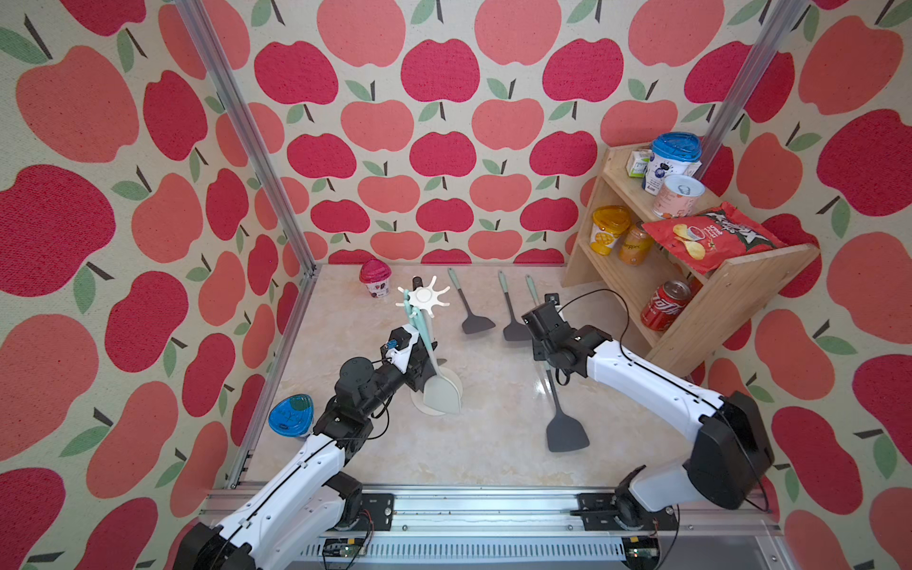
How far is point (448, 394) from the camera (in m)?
0.764
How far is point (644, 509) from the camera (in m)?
0.634
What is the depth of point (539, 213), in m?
1.118
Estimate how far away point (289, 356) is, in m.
1.010
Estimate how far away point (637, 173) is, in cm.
81.0
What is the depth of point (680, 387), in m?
0.484
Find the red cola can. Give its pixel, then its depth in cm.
(663, 308), 73.9 cm
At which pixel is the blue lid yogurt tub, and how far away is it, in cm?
(671, 154), 70.6 cm
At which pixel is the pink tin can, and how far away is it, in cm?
(676, 196), 68.1 cm
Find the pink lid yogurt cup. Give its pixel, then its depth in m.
(374, 274), 1.072 m
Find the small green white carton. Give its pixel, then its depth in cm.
(639, 159), 79.7 cm
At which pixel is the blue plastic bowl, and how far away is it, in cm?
(292, 415), 79.2 cm
